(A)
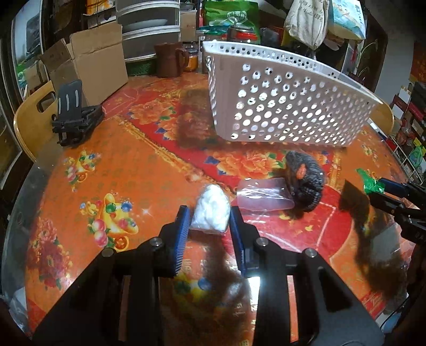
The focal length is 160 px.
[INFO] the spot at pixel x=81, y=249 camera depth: 11.7 centimetres.
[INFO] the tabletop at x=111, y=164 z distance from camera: 19.7 centimetres.
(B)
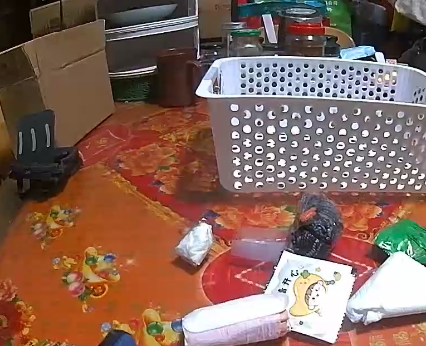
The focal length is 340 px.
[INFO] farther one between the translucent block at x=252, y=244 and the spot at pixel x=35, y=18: The spot at pixel x=35, y=18.
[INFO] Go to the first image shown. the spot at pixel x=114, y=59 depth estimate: 32.1 centimetres.
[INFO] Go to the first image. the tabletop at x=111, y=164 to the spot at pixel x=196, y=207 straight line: 14.9 centimetres.
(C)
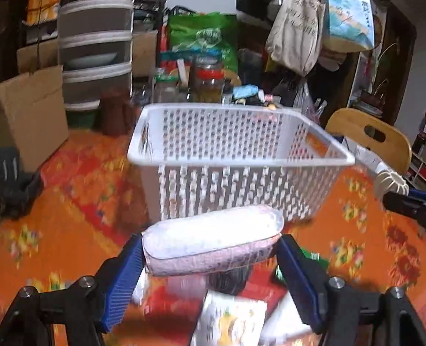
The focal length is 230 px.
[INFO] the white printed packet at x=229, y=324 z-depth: 18.8 centimetres.
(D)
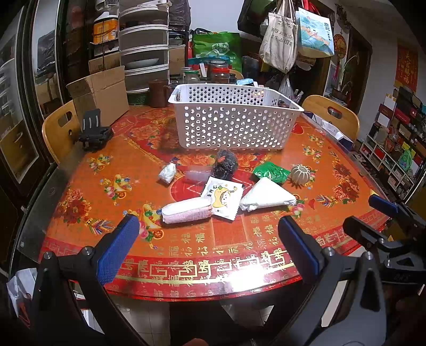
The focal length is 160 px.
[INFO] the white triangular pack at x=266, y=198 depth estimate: 25.2 centimetres.
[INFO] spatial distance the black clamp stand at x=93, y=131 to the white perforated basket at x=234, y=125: 38.2 centimetres.
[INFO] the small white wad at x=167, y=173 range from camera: 29.3 centimetres.
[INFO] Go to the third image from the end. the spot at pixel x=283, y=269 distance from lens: 26.6 centimetres.
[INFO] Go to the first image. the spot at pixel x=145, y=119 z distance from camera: 26.9 centimetres.
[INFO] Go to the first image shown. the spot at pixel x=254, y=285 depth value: 11.1 centimetres.
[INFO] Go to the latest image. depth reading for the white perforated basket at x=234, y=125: 33.3 centimetres.
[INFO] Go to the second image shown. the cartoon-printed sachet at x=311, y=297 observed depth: 23.7 centimetres.
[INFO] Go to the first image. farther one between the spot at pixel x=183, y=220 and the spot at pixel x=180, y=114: The spot at pixel x=180, y=114.
